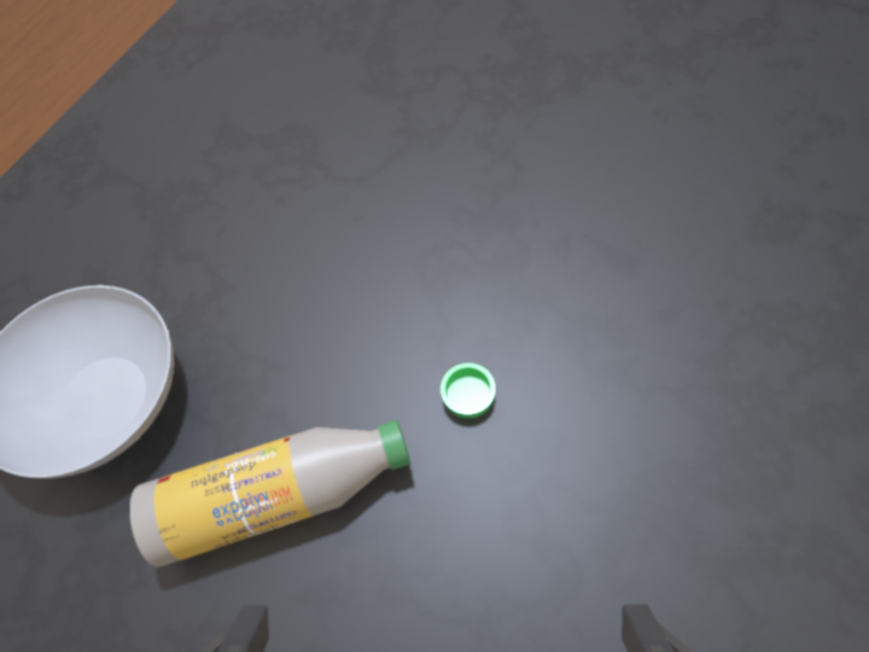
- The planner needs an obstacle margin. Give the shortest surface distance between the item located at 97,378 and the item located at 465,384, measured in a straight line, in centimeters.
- 19 cm
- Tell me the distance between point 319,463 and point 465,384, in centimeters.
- 12 cm
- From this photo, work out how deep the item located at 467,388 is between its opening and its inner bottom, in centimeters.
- 1 cm
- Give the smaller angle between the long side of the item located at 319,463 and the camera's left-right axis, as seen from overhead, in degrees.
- 17°
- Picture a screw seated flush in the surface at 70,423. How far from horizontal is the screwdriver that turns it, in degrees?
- 89°
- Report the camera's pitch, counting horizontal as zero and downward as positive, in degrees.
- 62°
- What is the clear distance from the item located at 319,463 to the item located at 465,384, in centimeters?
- 4 cm
